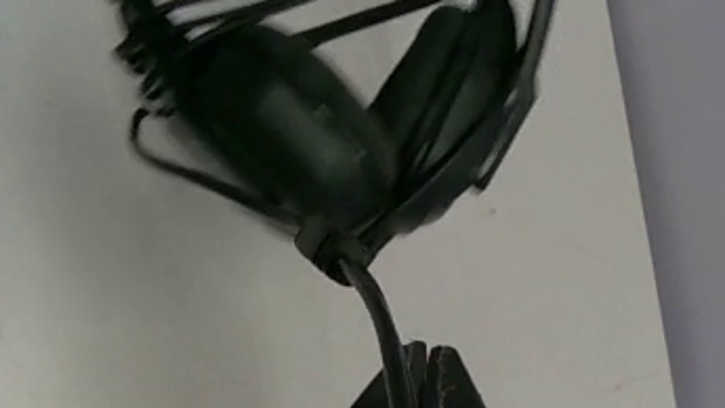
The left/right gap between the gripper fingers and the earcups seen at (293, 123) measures 50 mm to the left.
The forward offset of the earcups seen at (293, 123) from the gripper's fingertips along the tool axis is 128 mm.
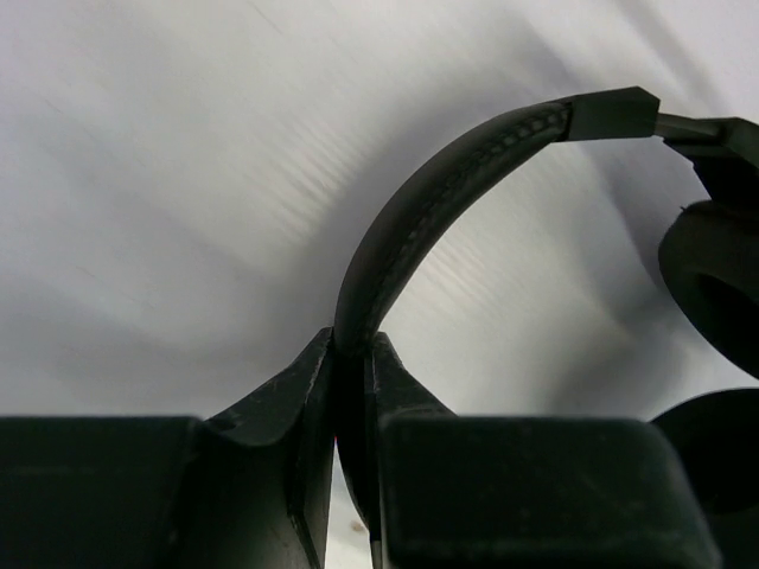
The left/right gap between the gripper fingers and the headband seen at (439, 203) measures 22 mm to the right.
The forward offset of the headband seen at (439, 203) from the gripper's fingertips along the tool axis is 9 mm.
